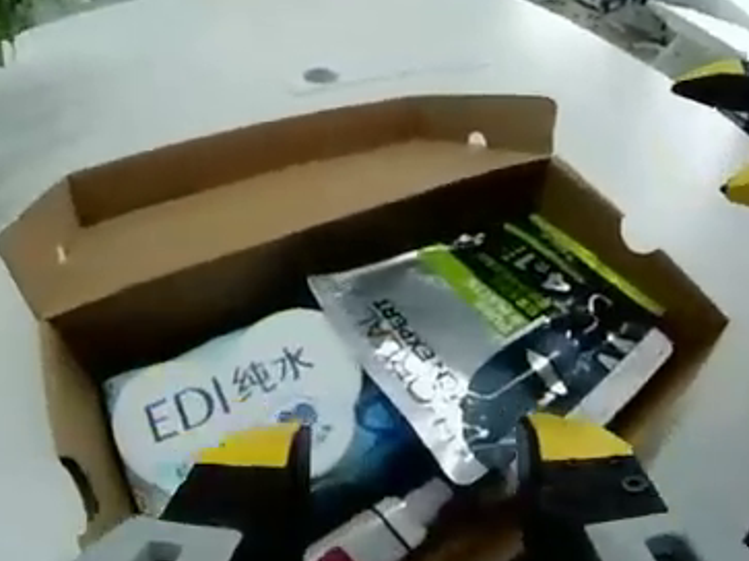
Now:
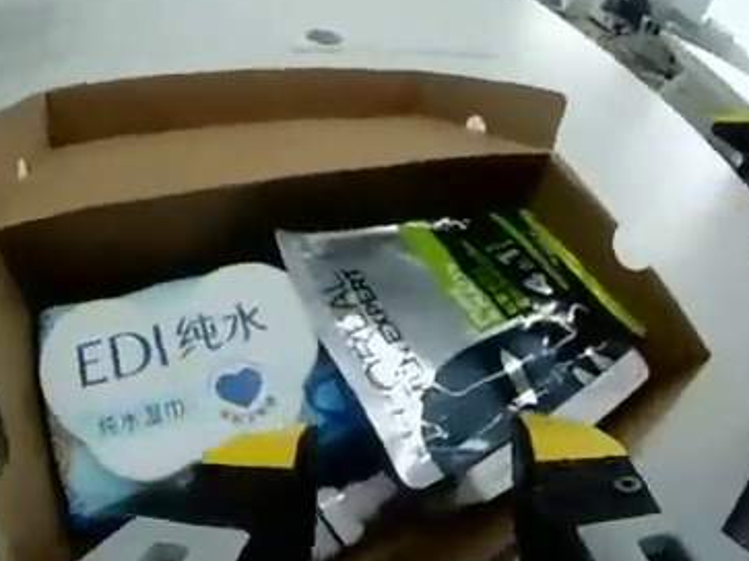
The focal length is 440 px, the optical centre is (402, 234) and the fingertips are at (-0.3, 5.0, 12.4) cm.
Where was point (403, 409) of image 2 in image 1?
[445, 417]
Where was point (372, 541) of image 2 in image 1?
[435, 542]
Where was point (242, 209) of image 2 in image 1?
[273, 260]
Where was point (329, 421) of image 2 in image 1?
[380, 438]
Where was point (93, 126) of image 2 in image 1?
[119, 201]
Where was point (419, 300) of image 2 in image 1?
[446, 317]
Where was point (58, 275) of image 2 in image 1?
[116, 346]
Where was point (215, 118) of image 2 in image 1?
[232, 175]
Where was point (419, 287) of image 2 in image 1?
[445, 306]
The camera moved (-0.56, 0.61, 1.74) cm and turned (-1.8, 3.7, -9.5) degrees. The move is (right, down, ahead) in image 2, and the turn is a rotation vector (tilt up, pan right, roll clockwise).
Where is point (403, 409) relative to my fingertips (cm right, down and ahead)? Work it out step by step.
Same point in image 1: (445, 417)
Lens distortion: too large to triangulate
Depth by eye ≈ 14.1 cm
Right of the camera ≈ 0.0 cm
Down from the camera ≈ 5.9 cm
From the fingertips = (right, down, depth) - fingertips = (0.0, 5.9, 14.1) - (-0.3, 5.0, 12.4) = (0.3, 0.9, 1.7) cm
If I closed now, would that point be between the fingertips? no
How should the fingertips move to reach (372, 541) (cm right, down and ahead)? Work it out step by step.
Same point in image 1: (435, 542)
Lens distortion: too large to triangulate
Depth by eye ≈ 14.3 cm
Right of the camera ≈ -1.2 cm
Down from the camera ≈ 12.2 cm
From the fingertips = (right, down, depth) - fingertips = (-1.2, 12.2, 14.3) - (-0.3, 5.0, 12.4) = (-0.9, 7.2, 1.9) cm
If I closed now, would that point be between the fingertips? no
